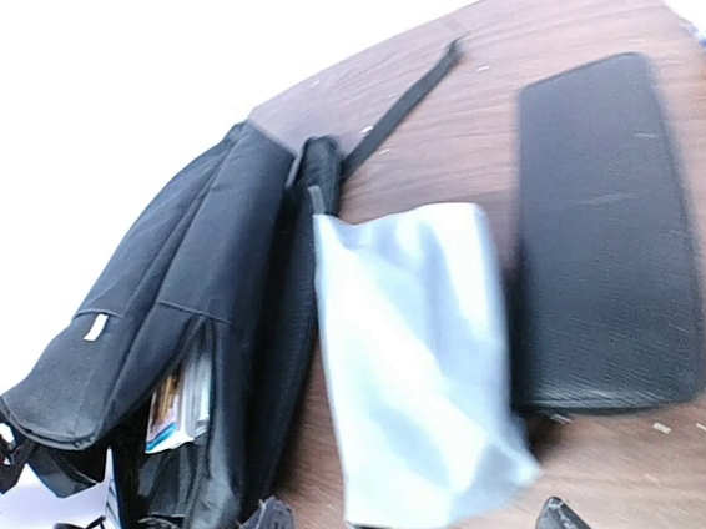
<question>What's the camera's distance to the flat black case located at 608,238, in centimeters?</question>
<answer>roughly 19.2 cm</answer>
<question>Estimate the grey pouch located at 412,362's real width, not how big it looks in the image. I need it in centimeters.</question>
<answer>roughly 9.0 cm</answer>
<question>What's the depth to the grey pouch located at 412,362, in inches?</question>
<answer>roughly 7.6 in</answer>
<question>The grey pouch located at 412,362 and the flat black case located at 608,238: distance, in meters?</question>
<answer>roughly 0.113 m</answer>
